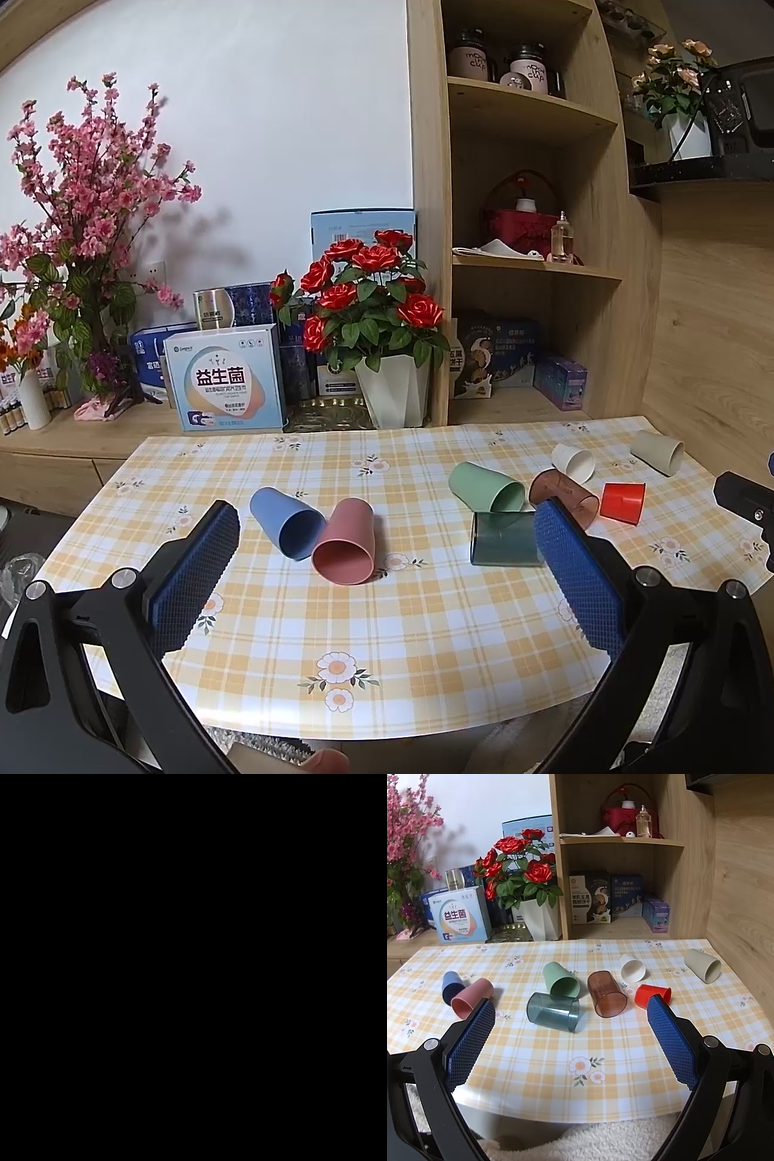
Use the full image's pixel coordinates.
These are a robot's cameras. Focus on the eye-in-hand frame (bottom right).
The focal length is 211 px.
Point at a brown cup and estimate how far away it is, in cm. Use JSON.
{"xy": [607, 994], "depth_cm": 39.4}
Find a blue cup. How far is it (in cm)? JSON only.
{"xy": [452, 987], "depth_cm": 46.5}
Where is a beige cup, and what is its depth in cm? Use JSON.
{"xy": [702, 965], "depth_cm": 46.6}
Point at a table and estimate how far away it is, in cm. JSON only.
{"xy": [538, 1063], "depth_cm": 33.2}
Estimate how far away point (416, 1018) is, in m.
0.420
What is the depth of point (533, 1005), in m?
0.390
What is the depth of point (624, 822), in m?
0.696
